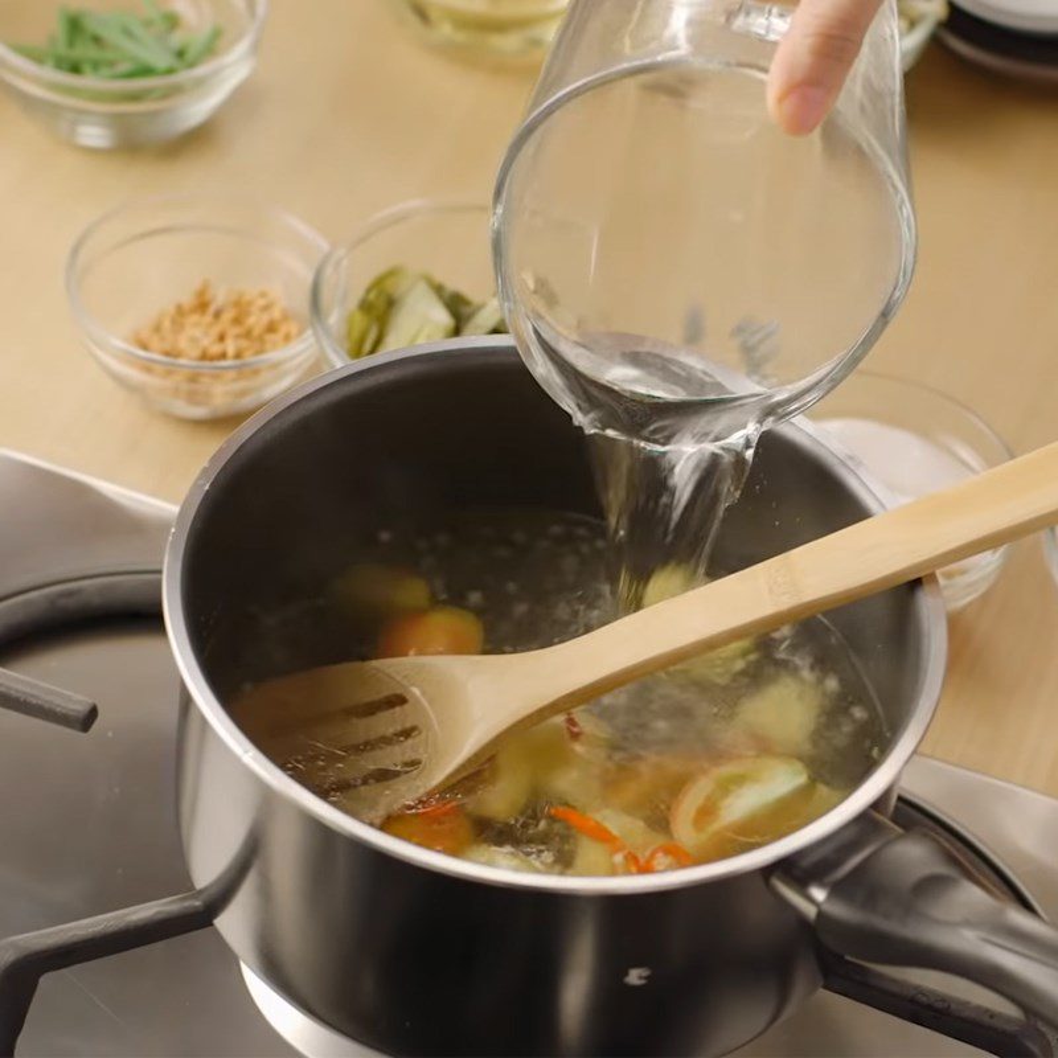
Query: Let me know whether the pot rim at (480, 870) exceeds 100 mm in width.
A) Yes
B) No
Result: A
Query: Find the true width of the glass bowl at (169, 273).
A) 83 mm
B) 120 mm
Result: A
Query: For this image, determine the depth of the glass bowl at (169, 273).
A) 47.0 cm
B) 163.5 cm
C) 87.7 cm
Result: C
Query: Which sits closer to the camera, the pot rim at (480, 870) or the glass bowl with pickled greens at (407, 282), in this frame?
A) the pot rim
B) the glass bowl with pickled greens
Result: A
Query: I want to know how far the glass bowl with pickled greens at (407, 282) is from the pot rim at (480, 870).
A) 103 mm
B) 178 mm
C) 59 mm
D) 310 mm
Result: D
